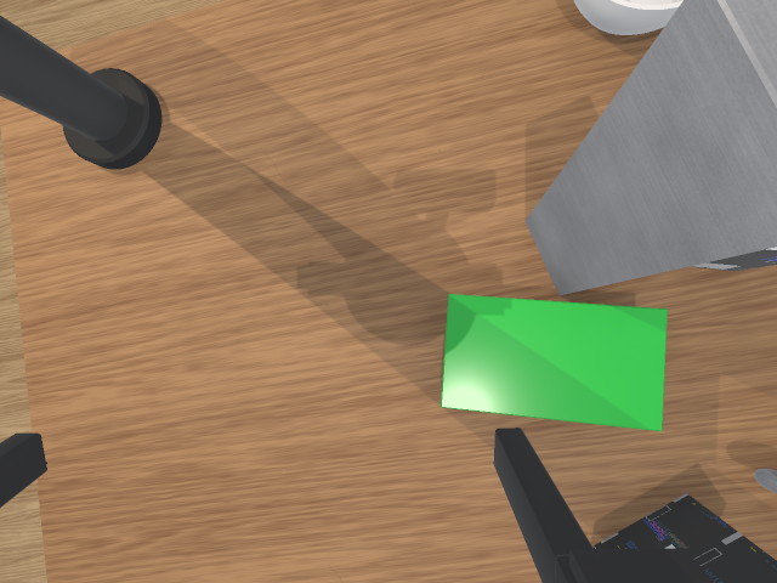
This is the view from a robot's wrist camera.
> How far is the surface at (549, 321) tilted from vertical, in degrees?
90
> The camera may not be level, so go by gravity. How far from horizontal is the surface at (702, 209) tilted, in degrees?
90
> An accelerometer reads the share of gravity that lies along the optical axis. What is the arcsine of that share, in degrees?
81
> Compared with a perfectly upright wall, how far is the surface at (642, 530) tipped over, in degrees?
0
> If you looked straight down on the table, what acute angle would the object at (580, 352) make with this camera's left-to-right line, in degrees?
4
